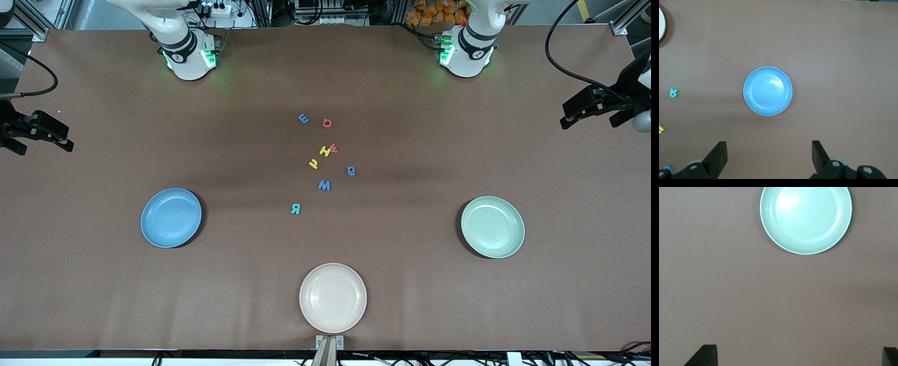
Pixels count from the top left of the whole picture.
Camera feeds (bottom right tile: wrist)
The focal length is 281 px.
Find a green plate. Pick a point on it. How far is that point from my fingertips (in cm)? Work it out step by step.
Where the fingertips would meet: at (800, 360), depth ≈ 16.4 cm
Green plate: at (806, 208), depth ≈ 62.4 cm
Ahead = object depth - fingertip depth = 62.4 - 16.4 = 46.0 cm
Right of the fingertips ≈ -1.5 cm
Down from the fingertips ≈ -16.6 cm
Straight-line distance = √(ahead² + right² + down²) = √(46.0² + (-1.5)² + (-16.6)²) = 48.9 cm
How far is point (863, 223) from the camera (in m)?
0.634
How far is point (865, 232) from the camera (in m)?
0.637
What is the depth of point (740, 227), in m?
0.639
